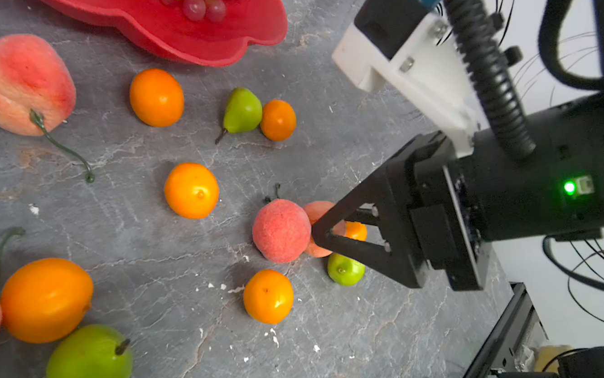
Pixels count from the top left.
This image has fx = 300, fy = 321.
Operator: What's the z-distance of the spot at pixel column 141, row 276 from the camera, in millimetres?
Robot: In camera coordinates, the spot at pixel column 141, row 276 has a depth of 160 mm.
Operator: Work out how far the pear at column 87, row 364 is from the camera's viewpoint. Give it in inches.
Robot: The estimated depth of the pear at column 87, row 364 from the camera is 4.2 in.
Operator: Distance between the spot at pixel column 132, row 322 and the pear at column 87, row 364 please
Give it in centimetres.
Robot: Taking depth into account, the spot at pixel column 132, row 322 and the pear at column 87, row 364 are 4.2 cm apart.
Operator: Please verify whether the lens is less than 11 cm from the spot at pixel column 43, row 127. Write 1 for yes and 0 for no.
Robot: 0
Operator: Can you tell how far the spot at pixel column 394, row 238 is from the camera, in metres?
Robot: Along the camera's viewing axis, the spot at pixel column 394, row 238 is 0.172 m out.
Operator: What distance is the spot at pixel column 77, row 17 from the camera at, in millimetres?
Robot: Measured from the camera, the spot at pixel column 77, row 17 is 162 mm away.
